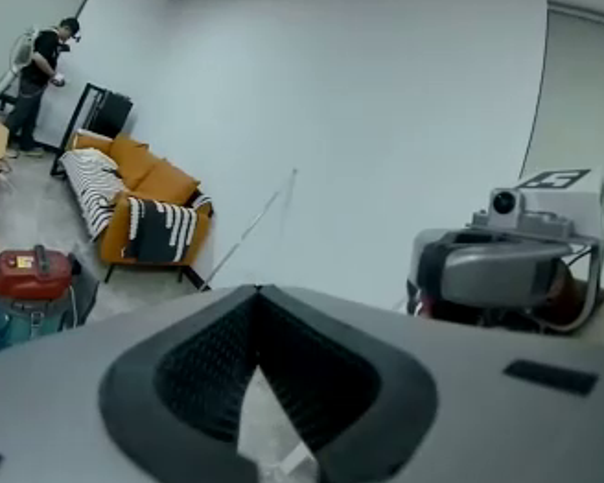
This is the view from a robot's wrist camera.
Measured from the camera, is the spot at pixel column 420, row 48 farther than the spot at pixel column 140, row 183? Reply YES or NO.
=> NO
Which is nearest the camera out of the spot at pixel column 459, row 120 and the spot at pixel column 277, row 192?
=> spot at pixel column 459, row 120
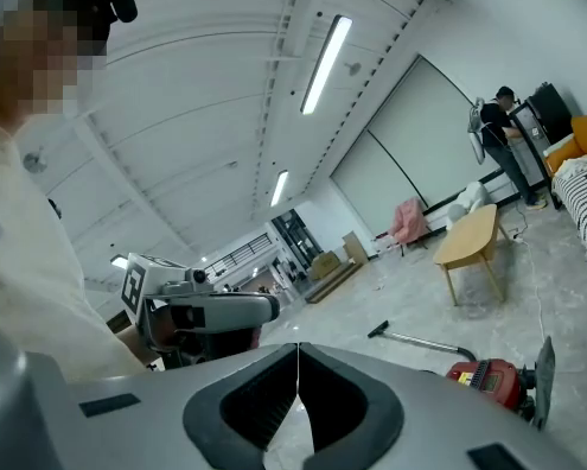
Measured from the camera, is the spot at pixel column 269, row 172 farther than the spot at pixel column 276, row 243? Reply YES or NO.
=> NO
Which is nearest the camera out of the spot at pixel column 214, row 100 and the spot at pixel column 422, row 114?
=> spot at pixel column 214, row 100
